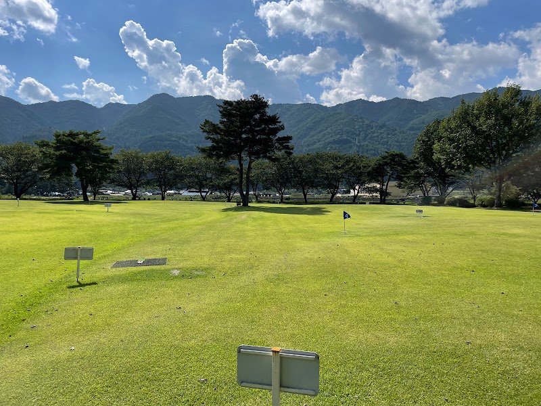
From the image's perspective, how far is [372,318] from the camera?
628 cm

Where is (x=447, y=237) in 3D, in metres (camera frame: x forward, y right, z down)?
(16.19, 9.47, 1.86)

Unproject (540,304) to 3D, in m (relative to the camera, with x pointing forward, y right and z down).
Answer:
(6.93, 6.19, 2.33)

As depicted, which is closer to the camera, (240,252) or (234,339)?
(234,339)

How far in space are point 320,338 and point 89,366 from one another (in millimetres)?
3787

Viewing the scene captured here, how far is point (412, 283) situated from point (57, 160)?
190 ft

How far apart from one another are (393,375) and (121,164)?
8576cm

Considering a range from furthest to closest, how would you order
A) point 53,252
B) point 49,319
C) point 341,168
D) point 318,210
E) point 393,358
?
point 341,168 → point 318,210 → point 53,252 → point 49,319 → point 393,358

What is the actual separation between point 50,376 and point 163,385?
1.76 metres

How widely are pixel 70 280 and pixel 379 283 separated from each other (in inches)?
360

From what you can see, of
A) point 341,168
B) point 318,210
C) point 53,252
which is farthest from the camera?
point 341,168

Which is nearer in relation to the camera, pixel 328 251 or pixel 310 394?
pixel 310 394

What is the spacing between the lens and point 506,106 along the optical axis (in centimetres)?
4388

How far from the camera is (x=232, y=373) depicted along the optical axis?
4.51 meters

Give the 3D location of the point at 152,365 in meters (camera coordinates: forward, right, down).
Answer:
(4.71, -1.84, 2.52)

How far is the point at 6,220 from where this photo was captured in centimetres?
2105

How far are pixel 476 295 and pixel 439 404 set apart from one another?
4784 mm

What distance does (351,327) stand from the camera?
5.85 m

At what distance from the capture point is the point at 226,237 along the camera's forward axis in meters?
17.1

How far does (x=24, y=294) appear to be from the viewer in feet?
25.2

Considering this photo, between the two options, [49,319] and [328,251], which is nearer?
[49,319]

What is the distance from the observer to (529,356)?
484 centimetres

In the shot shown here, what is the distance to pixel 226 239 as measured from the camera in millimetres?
16438
